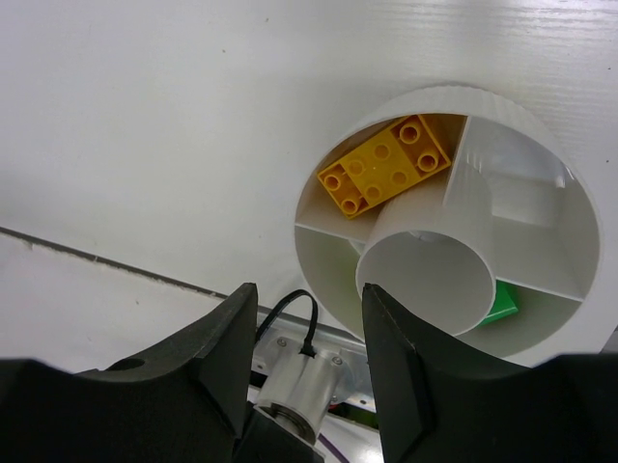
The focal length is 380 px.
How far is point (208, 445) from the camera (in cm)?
7.8
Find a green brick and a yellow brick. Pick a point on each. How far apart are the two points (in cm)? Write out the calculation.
Green brick: at (502, 302), depth: about 21.6 cm
Yellow brick: at (386, 164), depth: about 19.2 cm
Difference in the image plane: about 10.3 cm
Depth difference = 21.6 - 19.2 = 2.4 cm
Straight-line distance = sqrt(difference in the image plane^2 + depth difference^2) = sqrt(10.3^2 + 2.4^2) = 10.6 cm
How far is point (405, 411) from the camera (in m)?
0.081
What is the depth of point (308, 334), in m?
0.361
